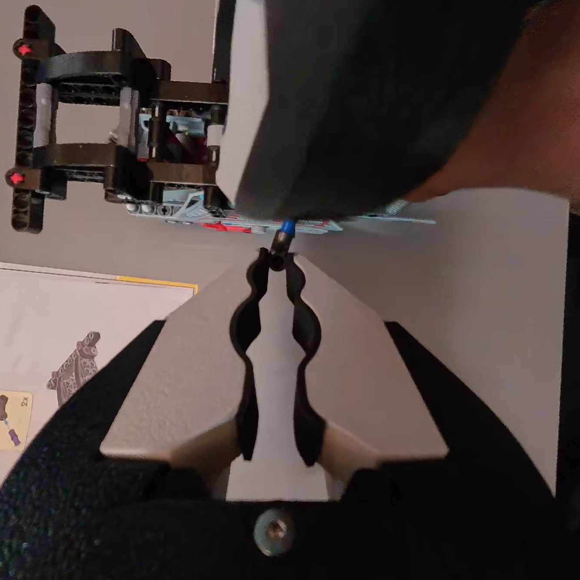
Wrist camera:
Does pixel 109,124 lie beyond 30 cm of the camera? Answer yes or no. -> No.
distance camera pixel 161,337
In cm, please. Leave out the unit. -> 9.0
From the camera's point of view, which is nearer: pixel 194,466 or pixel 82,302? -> pixel 194,466
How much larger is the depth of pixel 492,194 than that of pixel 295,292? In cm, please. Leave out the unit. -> 8.8
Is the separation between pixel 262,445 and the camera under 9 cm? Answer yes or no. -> No.
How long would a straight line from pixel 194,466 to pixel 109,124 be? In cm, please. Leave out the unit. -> 21.7
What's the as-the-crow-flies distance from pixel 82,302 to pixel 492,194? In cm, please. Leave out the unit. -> 25.7
